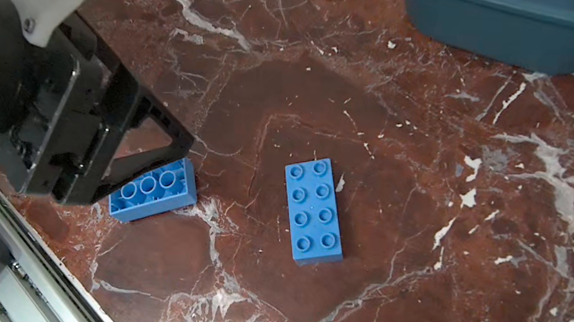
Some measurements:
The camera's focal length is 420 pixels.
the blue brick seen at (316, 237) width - 3.1 cm
